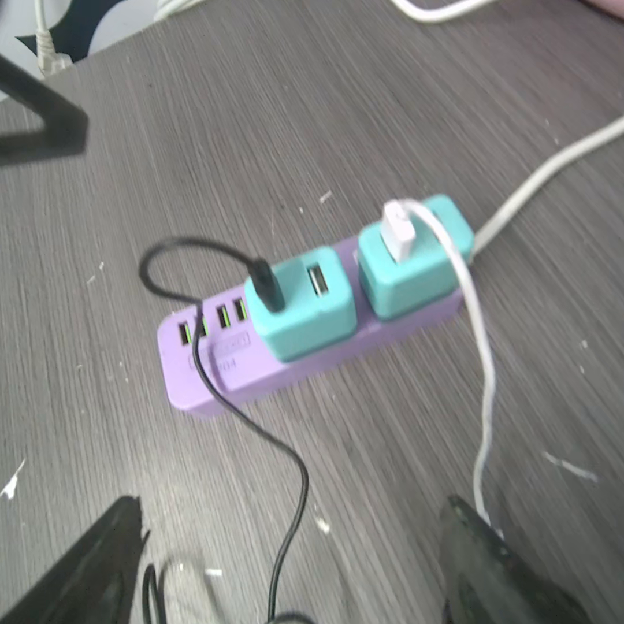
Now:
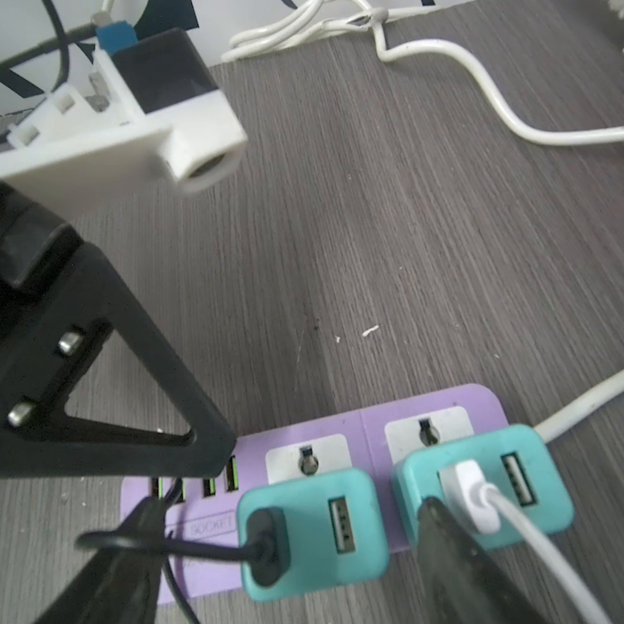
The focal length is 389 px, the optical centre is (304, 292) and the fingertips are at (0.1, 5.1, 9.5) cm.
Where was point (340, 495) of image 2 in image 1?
[315, 263]
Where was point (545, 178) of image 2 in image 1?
[444, 47]
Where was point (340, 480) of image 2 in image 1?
[313, 254]
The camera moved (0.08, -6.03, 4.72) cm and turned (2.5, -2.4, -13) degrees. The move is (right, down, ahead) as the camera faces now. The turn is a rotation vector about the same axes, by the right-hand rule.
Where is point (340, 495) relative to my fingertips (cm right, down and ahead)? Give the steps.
Same point in image 1: (315, 263)
Lens distortion: small
Corrected for the turn = (315, 263) rotated by (-2.5, 2.4, 13) degrees = (335, 285)
Parallax in y = 285 - 495 = -210 px
Pixels from centre = 285 - 292 = -7 px
Depth = (focal length * move down - pixels from centre * move ahead) / parallax = (389 * (-6.03) - (-7) * 4.72) / (-210) = (-2345.67 - (-33.04)) / (-210) = -2312.63 / (-210) = 11.0 cm
Right of the camera ~ 1.0 cm
Down from the camera ~ 5.4 cm
From the fingertips = (right, down, depth) - fingertips = (1.0, 5.4, 11.0) - (0.1, 5.1, 9.5) = (0.9, 0.3, 1.5) cm
Would closing now pinch that exact spot? maybe
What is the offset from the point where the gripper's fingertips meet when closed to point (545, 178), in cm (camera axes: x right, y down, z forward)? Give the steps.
Same point in image 1: (444, 47)
Lens distortion: small, but non-square pixels can throw off triangulation
Estimated depth ~ 23.4 cm
Right of the camera ~ 14.6 cm
Down from the camera ~ -6.4 cm
From the fingertips = (right, down, depth) - fingertips = (14.6, -6.4, 23.4) - (0.1, 5.1, 9.5) = (14.5, -11.5, 13.9) cm
Would closing now pinch that exact spot? no
